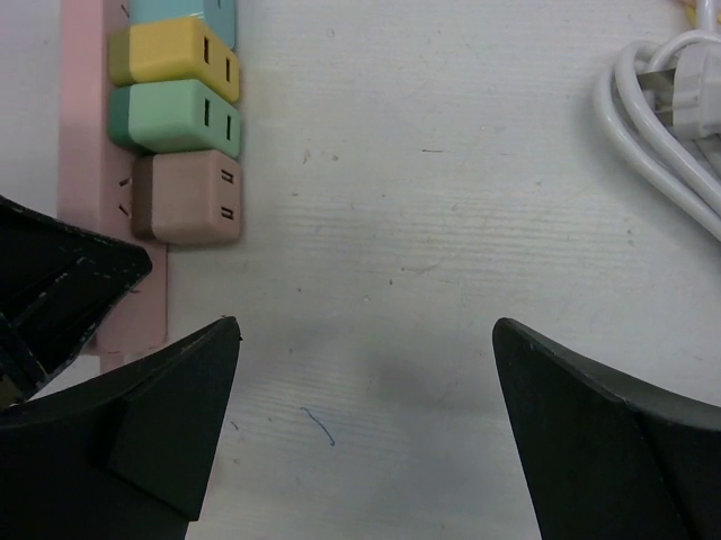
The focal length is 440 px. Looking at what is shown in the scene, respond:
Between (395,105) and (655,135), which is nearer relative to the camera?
(655,135)

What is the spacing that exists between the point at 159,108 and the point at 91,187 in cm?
4.6

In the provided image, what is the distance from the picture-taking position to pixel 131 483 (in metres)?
0.084

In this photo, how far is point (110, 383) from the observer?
0.090m

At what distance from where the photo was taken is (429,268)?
0.210 m

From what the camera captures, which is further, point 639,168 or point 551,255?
point 551,255

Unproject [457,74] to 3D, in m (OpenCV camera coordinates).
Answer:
(0.042, -0.097, 0.212)

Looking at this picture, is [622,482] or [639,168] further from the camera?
[639,168]

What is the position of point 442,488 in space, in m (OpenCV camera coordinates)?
(0.034, 0.098, 0.204)

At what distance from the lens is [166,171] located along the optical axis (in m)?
0.207

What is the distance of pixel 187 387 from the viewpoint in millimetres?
109

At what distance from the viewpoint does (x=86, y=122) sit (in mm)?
197

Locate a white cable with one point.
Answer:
[650,119]

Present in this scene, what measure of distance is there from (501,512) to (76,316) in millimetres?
198

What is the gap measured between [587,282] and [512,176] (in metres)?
0.059

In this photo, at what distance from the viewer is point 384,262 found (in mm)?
214

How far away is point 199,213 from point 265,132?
2.27 inches

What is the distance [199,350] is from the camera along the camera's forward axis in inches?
4.59
